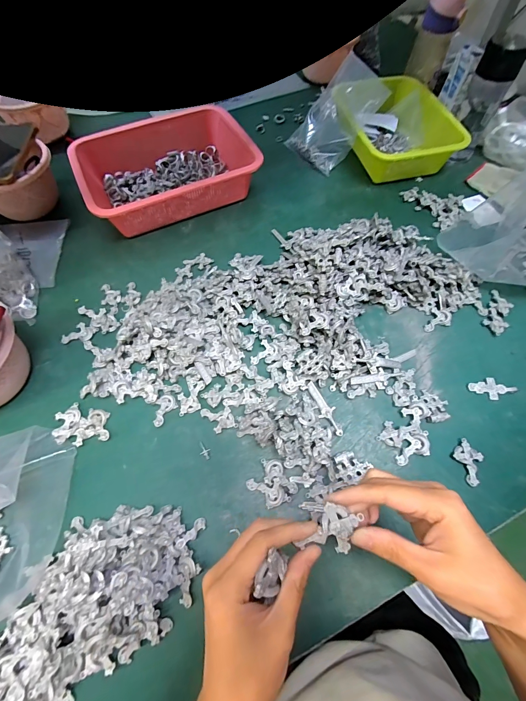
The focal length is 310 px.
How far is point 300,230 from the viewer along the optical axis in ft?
1.794

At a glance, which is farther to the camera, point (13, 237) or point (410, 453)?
point (13, 237)

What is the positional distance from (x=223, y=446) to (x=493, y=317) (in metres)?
0.438

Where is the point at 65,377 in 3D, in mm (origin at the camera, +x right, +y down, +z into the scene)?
(-281, 38, 448)

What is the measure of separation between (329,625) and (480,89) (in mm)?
869

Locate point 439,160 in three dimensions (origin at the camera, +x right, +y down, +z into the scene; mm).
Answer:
(347, -373, 617)

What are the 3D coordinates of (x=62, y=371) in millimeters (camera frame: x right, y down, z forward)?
(-287, 30, 452)

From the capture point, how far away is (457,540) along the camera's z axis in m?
0.199

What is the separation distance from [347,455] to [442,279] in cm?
30.6

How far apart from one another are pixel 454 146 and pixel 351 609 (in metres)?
0.756

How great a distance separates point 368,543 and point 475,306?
16.53 inches

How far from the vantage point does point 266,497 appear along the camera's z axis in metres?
0.360

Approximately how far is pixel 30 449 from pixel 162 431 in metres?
0.147

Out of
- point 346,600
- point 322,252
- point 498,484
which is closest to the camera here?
point 346,600

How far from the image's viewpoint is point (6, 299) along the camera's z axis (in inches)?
18.80

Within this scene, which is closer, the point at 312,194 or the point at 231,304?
the point at 231,304

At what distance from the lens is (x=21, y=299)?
0.491 m

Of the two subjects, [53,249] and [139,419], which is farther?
[53,249]

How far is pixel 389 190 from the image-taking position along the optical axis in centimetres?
63.8

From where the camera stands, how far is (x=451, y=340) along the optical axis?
1.497 feet

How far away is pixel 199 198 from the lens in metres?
0.579

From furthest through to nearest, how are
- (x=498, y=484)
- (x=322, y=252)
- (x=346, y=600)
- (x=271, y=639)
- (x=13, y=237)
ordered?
(x=13, y=237) → (x=322, y=252) → (x=498, y=484) → (x=346, y=600) → (x=271, y=639)

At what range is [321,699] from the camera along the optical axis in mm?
257
